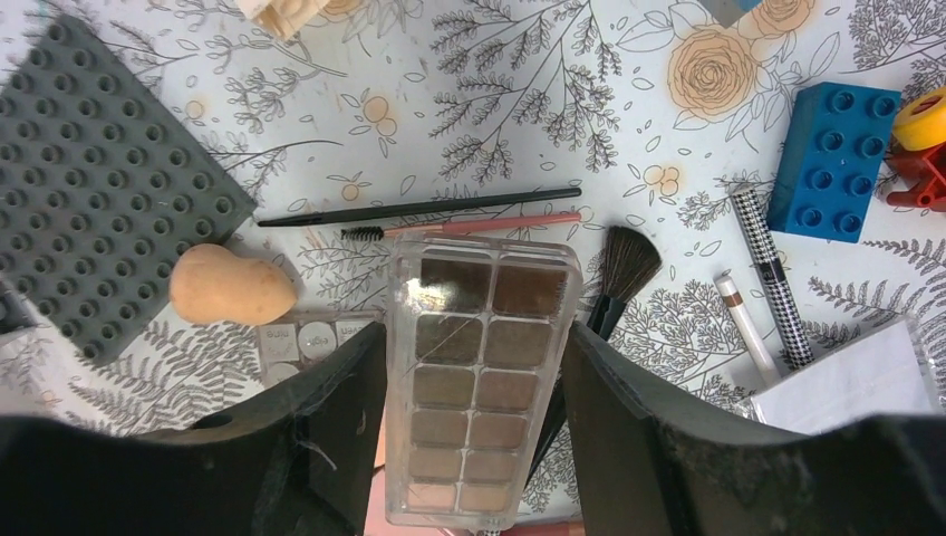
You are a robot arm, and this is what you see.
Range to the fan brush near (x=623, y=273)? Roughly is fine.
Around 231 millimetres
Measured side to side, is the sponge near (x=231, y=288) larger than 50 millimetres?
No
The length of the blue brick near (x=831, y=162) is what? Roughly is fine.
Around 64 millimetres
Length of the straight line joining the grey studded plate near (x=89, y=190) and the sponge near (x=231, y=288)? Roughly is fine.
Around 102 millimetres
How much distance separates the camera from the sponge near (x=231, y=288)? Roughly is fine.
Around 221 millimetres
